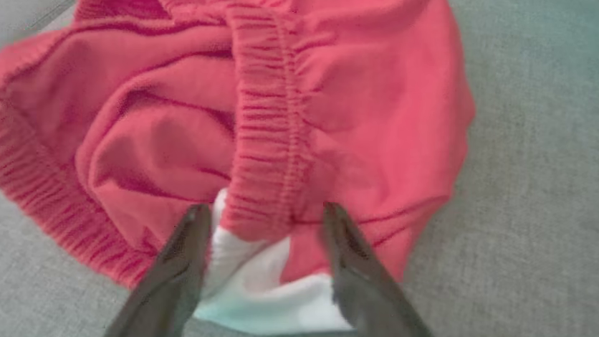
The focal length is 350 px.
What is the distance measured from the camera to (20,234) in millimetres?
134

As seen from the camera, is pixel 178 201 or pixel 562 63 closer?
pixel 178 201

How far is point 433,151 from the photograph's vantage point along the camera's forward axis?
3.96 inches

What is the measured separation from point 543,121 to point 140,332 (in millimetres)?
164

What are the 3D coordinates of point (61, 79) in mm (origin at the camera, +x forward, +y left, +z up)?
(94, 67, 26)

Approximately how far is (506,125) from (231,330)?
0.430 feet

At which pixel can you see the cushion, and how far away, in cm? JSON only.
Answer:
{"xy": [559, 216], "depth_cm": 12.3}

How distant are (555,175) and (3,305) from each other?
0.21 m

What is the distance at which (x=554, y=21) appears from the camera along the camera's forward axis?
0.19m

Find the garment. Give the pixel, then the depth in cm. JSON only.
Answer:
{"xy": [352, 44], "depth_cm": 10.6}

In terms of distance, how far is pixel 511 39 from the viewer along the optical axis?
0.604ft

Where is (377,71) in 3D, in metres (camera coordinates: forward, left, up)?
(0.105, -0.022, 0.028)

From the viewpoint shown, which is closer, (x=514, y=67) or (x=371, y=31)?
(x=371, y=31)

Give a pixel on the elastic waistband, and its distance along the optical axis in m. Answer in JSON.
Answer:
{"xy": [266, 152], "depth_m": 0.092}

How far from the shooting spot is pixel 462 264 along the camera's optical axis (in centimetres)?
11.3

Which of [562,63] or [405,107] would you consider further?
[562,63]

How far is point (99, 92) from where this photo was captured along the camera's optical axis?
98 millimetres

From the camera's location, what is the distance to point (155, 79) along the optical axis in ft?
0.32

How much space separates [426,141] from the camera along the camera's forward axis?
0.10 m

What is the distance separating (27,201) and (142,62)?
53 millimetres
